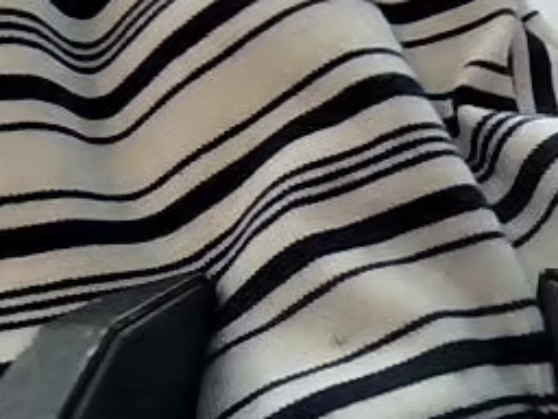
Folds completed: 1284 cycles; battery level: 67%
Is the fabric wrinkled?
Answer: Yes, it is.
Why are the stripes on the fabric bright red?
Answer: The stripes aren't red; they are black or very dark.
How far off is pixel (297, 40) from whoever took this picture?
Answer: 0.114 meters
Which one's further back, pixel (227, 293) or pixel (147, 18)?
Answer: pixel (147, 18)
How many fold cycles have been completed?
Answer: 1284 cycles
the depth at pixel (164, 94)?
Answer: 0.121 meters
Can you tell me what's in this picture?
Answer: A close-up of rumpled off-white cloth with dark stripes of varying thickness, with dark gripper parts at the lower left and right edges.
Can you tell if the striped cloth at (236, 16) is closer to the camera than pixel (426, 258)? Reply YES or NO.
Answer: NO
